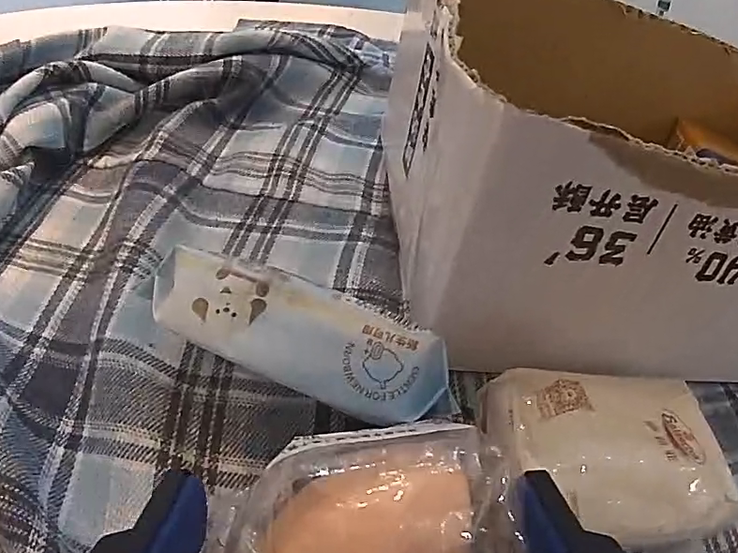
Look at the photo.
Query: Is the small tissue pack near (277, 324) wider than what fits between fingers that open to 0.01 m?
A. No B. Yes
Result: B
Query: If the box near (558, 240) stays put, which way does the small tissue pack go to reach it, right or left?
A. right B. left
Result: A
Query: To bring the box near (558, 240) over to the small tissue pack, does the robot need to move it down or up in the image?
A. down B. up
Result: A
